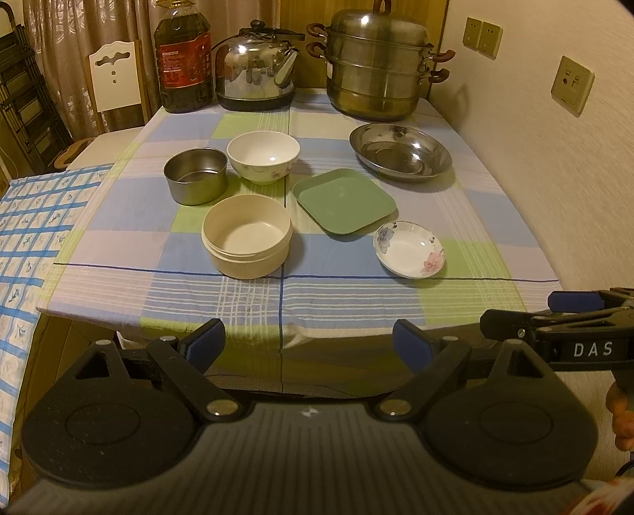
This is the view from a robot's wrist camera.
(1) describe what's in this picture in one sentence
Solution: A black gripper faces a cloth-covered table with bowls, a green tray, metal dishes, a kettle, a steamer pot and a big bottle of dark liquid, next to a pale wall.
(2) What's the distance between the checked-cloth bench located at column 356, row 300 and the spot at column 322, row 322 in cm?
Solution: 5.2 centimetres.
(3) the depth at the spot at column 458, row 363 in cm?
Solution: 7.6 centimetres.
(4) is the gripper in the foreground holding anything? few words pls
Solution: No, nothing
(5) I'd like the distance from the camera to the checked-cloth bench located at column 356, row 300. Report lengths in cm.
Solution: 35.6 centimetres.
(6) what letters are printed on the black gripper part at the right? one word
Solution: DAS
